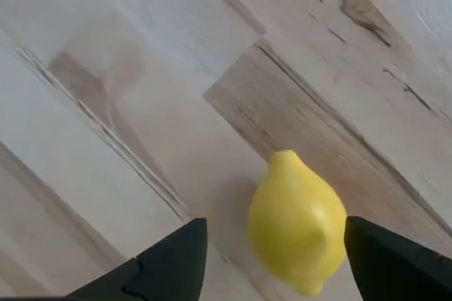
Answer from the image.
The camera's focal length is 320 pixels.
camera depth of the yellow lemon at (298,214): 126 mm
width of the yellow lemon at (298,214) in scene: 48 mm
